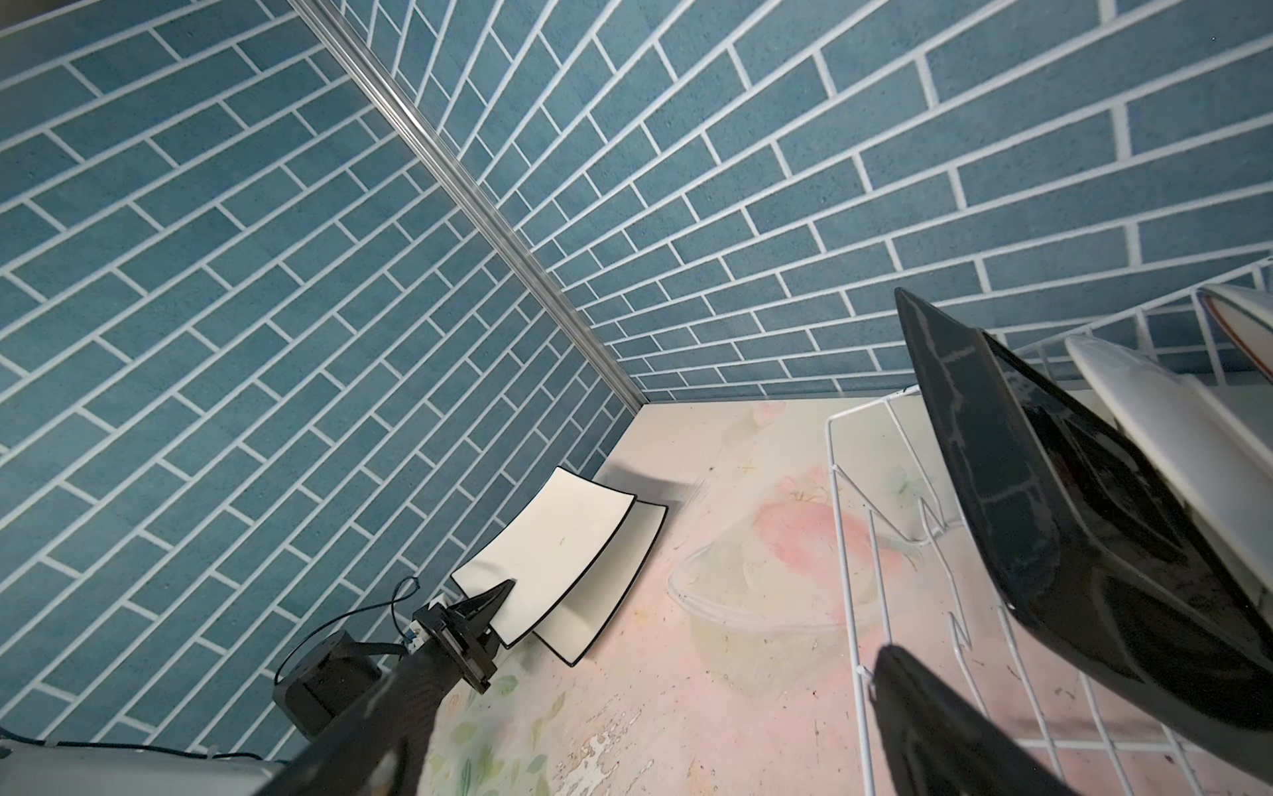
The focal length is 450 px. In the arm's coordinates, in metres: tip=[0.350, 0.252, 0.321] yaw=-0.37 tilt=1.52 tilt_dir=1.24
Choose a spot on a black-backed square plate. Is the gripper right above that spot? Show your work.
Black-backed square plate: at (1068, 516)
Where the gripper would land: below the image
Offset right in the image: about 0.120 m
Offset up in the image: about 0.073 m
Image right, in the arm's axes = (cos(yaw), sin(yaw)) = (cos(-0.37), sin(-0.37)) = (0.932, -0.362)
Image up, in the arm's axes = (-sin(yaw), cos(yaw)) = (0.362, 0.932)
Move = offset right * image right + offset up * image up = 0.120 * (0.932, -0.362) + 0.073 * (0.362, 0.932) = (0.138, 0.025) m
Goal = tip + move = (0.350, 0.252) + (0.138, 0.025) = (0.488, 0.277) m
Length of the move = sqrt(0.138^2 + 0.025^2) = 0.140 m
Lined up (within 0.02 m)? 0.140 >= 0.02, so no
